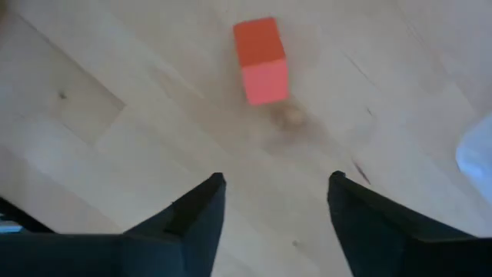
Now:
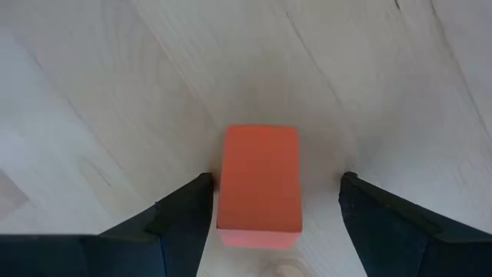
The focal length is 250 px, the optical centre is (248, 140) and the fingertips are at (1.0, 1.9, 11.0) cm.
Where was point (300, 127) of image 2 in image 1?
[276, 16]
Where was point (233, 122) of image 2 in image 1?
[238, 20]
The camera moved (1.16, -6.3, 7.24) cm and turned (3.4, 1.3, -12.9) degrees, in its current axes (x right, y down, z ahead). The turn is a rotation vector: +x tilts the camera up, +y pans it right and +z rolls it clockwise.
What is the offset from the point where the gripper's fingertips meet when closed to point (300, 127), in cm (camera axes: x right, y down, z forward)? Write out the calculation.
Same point in image 1: (276, 16)
Lens distortion: small
With the camera's turn undone = (276, 16) rotated by (-3.4, -1.3, 12.9) degrees = (294, 43)
Disparity in y = 43 - 127 = -84 px
Pixels from centre = 43 - 140 = -97 px
Depth = (focal length * move down - pixels from centre * move ahead) / disparity = (250 * (-6.3) - (-97) * 7.24) / (-84) = (-1575 - (-702.28)) / (-84) = -872.72 / (-84) = 10.4 cm
Right of the camera = (x - centre x) * depth / focal length = (300 - 248) * 10.4 / 250 = 2.2 cm
Down from the camera = (y - centre y) * depth / focal length = (127 - 140) * 10.4 / 250 = -0.5 cm
From the fingertips = (right, down, depth) - fingertips = (2.2, -0.5, 10.4) - (1.0, 1.9, 11.0) = (1.2, -2.4, -0.6) cm
If I closed now, would that point be between the fingertips? no
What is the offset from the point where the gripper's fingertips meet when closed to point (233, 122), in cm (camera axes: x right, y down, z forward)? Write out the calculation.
Same point in image 1: (238, 20)
Lens distortion: small
With the camera's turn undone = (238, 20) rotated by (-3.4, -1.3, 12.9) degrees = (257, 38)
Disparity in y = 38 - 122 = -84 px
Pixels from centre = 38 - 140 = -102 px
Depth = (focal length * move down - pixels from centre * move ahead) / disparity = (250 * (-6.3) - (-102) * 7.24) / (-84) = (-1575 - (-738.48)) / (-84) = -836.52 / (-84) = 10.0 cm
Right of the camera = (x - centre x) * depth / focal length = (233 - 248) * 10.0 / 250 = -0.6 cm
Down from the camera = (y - centre y) * depth / focal length = (122 - 140) * 10.0 / 250 = -0.7 cm
From the fingertips = (right, down, depth) - fingertips = (-0.6, -0.7, 10.0) - (1.0, 1.9, 11.0) = (-1.6, -2.6, -1.0) cm
If I closed now, would that point be between the fingertips? no
